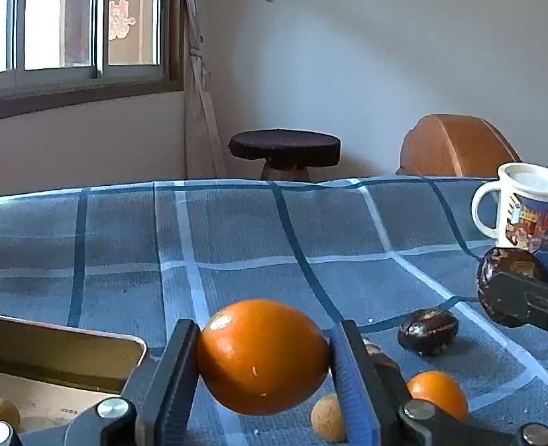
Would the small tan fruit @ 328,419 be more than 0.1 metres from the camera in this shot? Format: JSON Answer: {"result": true}
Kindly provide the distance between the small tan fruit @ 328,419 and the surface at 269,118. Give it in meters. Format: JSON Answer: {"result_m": 2.57}
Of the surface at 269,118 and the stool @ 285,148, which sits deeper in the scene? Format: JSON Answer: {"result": "surface at 269,118"}
